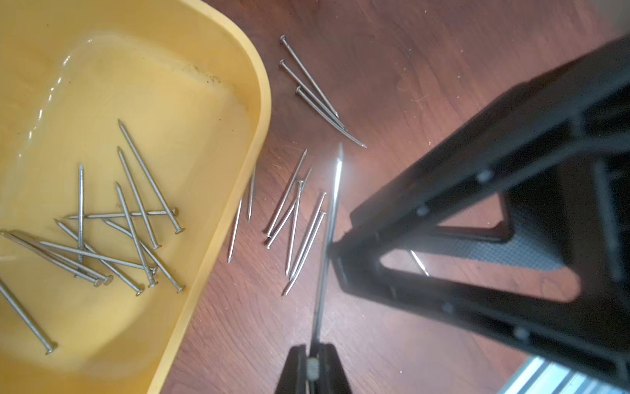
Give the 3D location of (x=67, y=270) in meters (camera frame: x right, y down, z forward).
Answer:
(-0.176, 0.049, 0.177)

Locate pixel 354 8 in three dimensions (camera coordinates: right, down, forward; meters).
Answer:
(0.034, -0.154, 0.229)

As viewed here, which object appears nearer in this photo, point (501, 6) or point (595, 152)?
point (595, 152)

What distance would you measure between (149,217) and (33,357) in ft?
0.382

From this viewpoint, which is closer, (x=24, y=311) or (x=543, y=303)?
(x=543, y=303)

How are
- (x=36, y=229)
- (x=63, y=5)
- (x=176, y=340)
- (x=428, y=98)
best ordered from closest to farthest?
(x=176, y=340)
(x=63, y=5)
(x=36, y=229)
(x=428, y=98)

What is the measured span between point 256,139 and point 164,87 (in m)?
0.118

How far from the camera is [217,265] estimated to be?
201 millimetres

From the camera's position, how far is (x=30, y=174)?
17.8cm

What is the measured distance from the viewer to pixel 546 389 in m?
0.254

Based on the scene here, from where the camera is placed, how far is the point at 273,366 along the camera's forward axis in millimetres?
206

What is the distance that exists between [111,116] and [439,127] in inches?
10.69

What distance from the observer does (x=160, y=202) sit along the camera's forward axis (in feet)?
0.630

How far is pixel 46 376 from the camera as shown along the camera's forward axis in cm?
16.6

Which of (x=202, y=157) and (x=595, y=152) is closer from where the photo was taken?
(x=595, y=152)

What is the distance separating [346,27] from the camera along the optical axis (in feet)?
0.745

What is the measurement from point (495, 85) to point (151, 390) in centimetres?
35.1

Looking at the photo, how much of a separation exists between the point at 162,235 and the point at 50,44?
132mm

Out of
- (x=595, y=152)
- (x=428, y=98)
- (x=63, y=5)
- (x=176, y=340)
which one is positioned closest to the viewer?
(x=595, y=152)

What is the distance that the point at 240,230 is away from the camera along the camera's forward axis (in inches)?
8.07

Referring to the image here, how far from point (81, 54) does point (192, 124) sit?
3.32 inches

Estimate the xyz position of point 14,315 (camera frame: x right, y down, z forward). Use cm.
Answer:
(-21.1, 7.8, 17.3)

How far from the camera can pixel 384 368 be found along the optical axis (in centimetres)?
22.4
